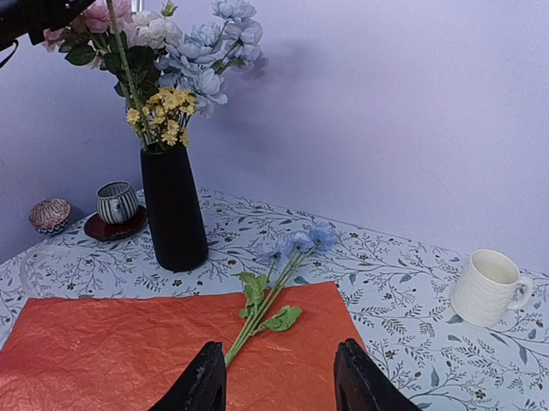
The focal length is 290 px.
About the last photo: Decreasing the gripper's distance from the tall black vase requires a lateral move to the left.
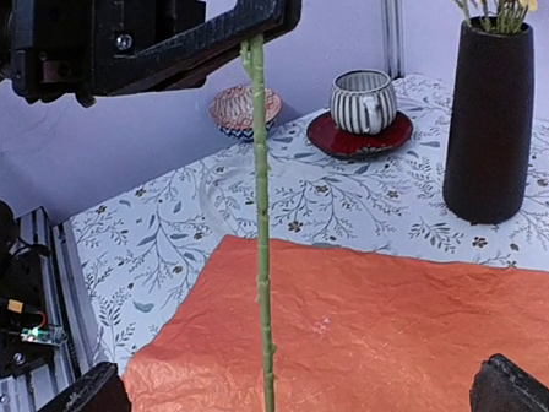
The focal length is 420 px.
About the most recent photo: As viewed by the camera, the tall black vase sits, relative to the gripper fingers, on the right.
